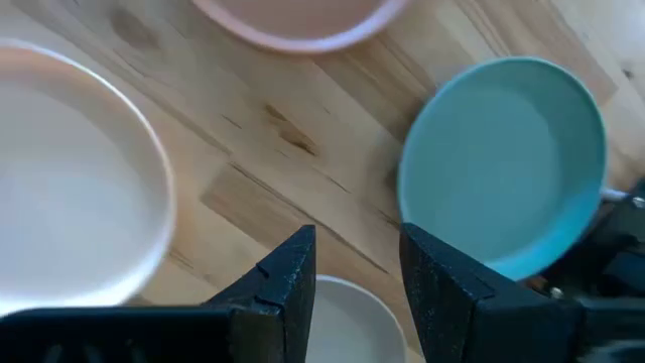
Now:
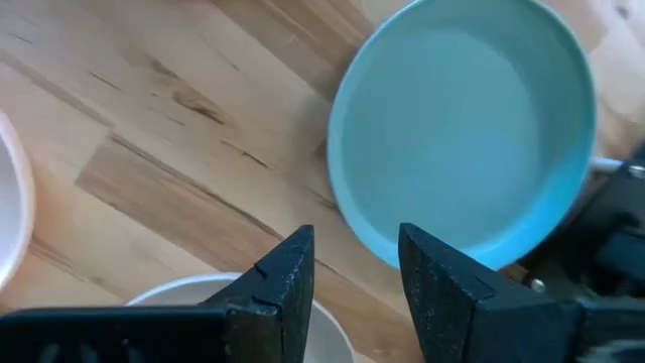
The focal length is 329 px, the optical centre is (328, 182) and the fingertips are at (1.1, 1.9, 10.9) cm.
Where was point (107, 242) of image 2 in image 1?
[218, 247]
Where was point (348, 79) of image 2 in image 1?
[416, 125]
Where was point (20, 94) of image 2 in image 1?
[171, 130]
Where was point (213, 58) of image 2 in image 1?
[313, 105]
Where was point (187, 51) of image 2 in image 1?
[295, 100]
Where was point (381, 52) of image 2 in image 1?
[441, 104]
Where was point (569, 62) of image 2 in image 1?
[589, 117]
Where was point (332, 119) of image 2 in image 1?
[402, 156]
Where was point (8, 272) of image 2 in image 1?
[151, 269]
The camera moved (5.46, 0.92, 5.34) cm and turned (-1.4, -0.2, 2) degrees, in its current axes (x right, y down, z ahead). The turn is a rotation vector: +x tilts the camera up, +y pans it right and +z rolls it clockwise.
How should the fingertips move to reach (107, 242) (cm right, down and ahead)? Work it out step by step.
Match in image 1: (218, 247)
Lens distortion: small
With the camera's turn undone = (218, 247) rotated by (1.4, 0.2, -2) degrees = (222, 242)
Parallax in x = 222 − 107 = 115 px
Pixels from centre = 222 − 328 = -106 px
Depth = (focal length × move right − pixels from centre × move ahead) ÷ parallax = (329 × 5.46 − (-106) × 5.34) ÷ 115 = (1796.34 − (-566.04)) ÷ 115 = 2362.38 ÷ 115 = 20.5 cm
Right of the camera ≈ -14.0 cm
Down from the camera ≈ 3.8 cm
From the fingertips = (right, down, depth) − fingertips = (-14.0, 3.8, 20.5) − (1.1, 1.9, 10.9) = (-15.1, 1.9, 9.6) cm
Between the fingers? no
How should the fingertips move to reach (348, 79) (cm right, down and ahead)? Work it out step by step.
Match in image 1: (416, 125)
Lens distortion: small
With the camera's turn undone = (416, 125) rotated by (1.4, 0.2, -2) degrees = (415, 114)
Parallax in x = 415 − 348 = 67 px
Pixels from centre = 415 − 328 = 87 px
Depth = (focal length × move right − pixels from centre × move ahead) ÷ parallax = (329 × 5.46 − 87 × 5.34) ÷ 67 = (1796.34 − 464.58) ÷ 67 = 1331.76 ÷ 67 = 19.9 cm
Right of the camera = (x − centre x) × depth ÷ focal length = (348 − 328) × 19.9 ÷ 329 = 1.2 cm
Down from the camera = (y − centre y) × depth ÷ focal length = (79 − 182) × 19.9 ÷ 329 = -6.2 cm
From the fingertips = (right, down, depth) − fingertips = (1.2, -6.2, 19.9) − (1.1, 1.9, 10.9) = (0.1, -8.1, 9.0) cm
Between the fingers? no
